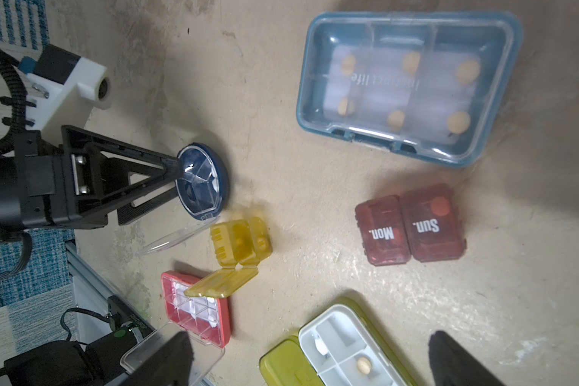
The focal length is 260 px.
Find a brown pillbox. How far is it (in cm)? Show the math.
Position in the image: (410, 224)
Edge pixels: (423, 188), (441, 260)
Size in the image = sqrt((441 - 423)**2 + (260 - 188)**2) = 74 px
True size ~ 4.0 cm
Depth = focal length * true size / size in the image = 260 * 4.0 / 74 = 14.1 cm
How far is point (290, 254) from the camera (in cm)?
23.2
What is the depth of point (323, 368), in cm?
20.8
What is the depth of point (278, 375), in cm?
25.4
